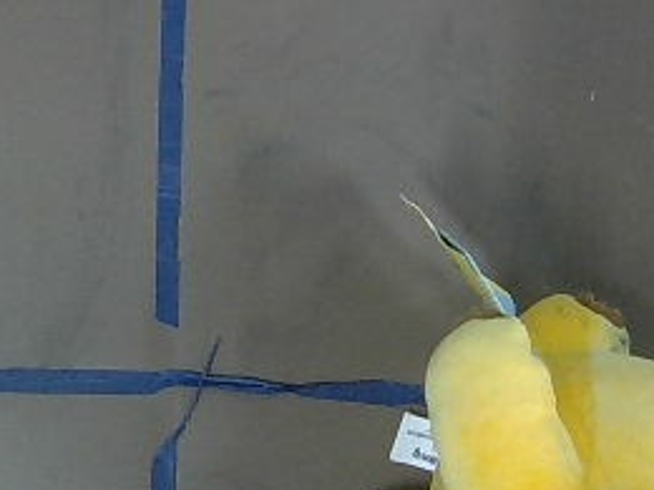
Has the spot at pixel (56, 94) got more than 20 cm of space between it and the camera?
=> yes
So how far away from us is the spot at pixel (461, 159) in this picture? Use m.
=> around 0.491 m
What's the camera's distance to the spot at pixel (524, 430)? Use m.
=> around 0.360 m
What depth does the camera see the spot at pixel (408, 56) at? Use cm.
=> around 48.5 cm
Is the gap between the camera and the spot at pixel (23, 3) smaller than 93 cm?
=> yes
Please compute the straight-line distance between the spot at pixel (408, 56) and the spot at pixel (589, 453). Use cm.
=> around 18.2 cm
